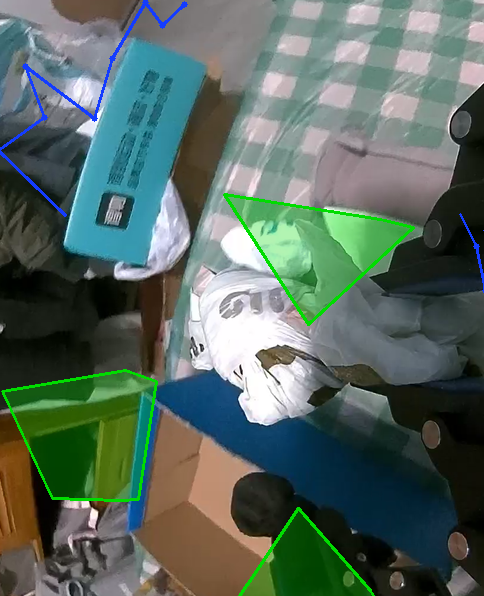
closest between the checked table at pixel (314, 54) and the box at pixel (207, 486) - The checked table
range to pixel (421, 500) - 9.7 inches
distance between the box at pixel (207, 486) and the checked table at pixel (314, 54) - 21.6 inches
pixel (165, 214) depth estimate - 21.4 inches
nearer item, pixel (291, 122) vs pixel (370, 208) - Pixel (370, 208)
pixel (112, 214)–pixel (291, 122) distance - 11.4 inches
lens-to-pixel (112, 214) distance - 20.1 inches
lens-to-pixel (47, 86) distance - 16.6 inches
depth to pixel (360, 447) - 12.2 inches
